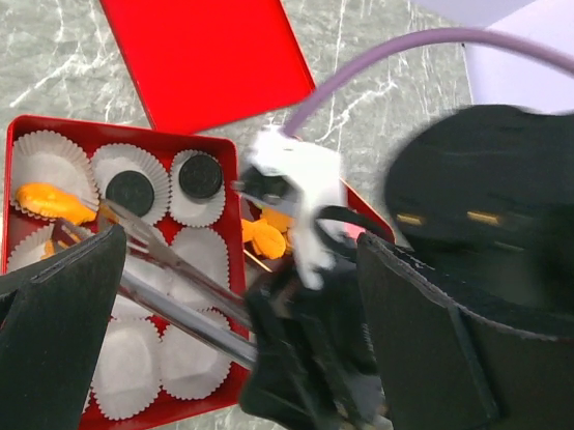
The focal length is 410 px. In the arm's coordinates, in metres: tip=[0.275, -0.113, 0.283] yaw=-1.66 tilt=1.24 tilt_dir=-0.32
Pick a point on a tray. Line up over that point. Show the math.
Tray: pixel (213, 58)
Where the gripper would land: (87, 281)
Offset right in the image ≈ 0.110 m
Offset up in the image ≈ 0.271 m
Image right, in the arm's axes = (cos(yaw), sin(yaw)) = (cos(-1.66), sin(-1.66)) = (-0.089, -0.996)
Image up, in the arm's axes = (-sin(yaw), cos(yaw)) = (0.996, -0.089)
Move = offset right · image right + offset up · image up = 0.110 · (-0.089, -0.996) + 0.271 · (0.996, -0.089) = (0.260, -0.134) m
Target = tip + move = (0.275, -0.113) + (0.260, -0.134) = (0.535, -0.247) m
Distance to move = √(0.260² + (-0.134)²) = 0.292 m
Lined up before moving (within 0.02 m)? 0.292 ≥ 0.02, so no
